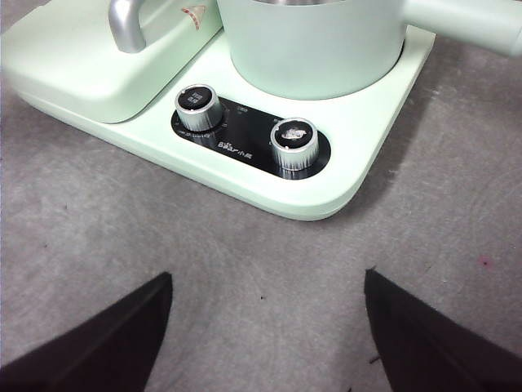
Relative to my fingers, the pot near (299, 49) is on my right.
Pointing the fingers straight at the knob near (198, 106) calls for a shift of 53 mm left and 33 mm up.
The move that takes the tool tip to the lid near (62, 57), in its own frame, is 172 mm left, 67 mm up and 227 mm forward.
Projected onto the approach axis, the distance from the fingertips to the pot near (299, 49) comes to 174 mm.
